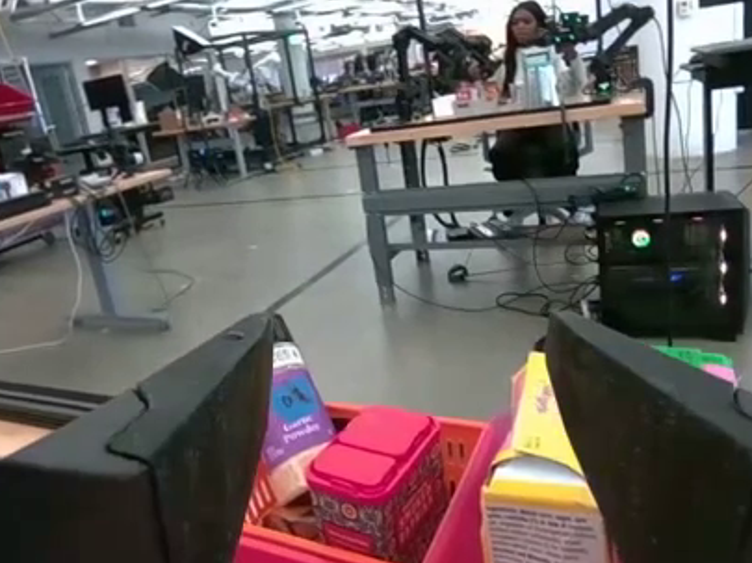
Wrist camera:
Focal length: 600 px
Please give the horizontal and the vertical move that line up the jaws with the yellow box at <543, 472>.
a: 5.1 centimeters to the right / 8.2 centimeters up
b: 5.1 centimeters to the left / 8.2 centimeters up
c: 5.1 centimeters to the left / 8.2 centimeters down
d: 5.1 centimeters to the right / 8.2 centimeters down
d: 5.1 centimeters to the right / 8.2 centimeters down
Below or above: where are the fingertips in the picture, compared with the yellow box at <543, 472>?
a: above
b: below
a: above
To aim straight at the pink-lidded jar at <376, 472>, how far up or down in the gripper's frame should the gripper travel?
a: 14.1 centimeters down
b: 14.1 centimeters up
a: 14.1 centimeters down
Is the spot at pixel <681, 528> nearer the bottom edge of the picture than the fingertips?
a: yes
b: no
a: yes
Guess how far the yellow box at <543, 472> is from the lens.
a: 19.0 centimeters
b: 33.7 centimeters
a: 19.0 centimeters
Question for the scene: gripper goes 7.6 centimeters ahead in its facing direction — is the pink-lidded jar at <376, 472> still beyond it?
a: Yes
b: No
a: Yes
